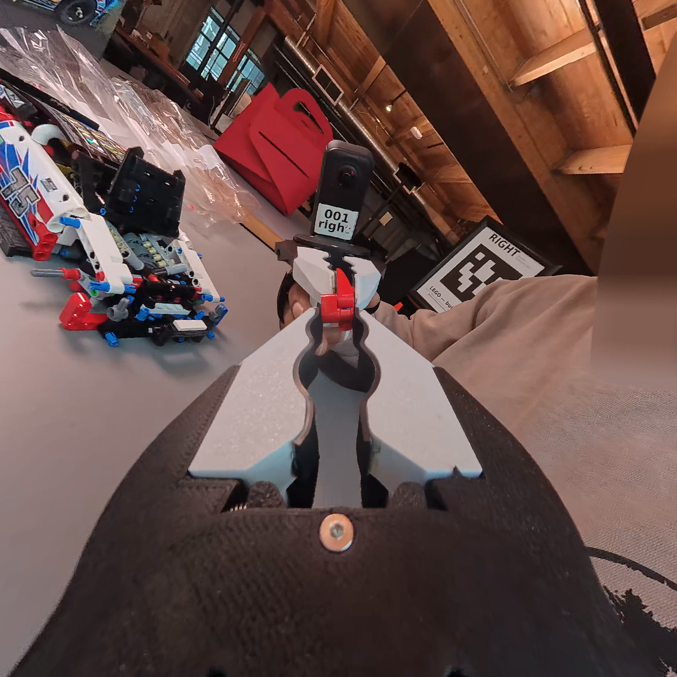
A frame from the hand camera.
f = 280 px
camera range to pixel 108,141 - 231mm
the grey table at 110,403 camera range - 156mm
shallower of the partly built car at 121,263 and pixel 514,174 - the partly built car at 121,263
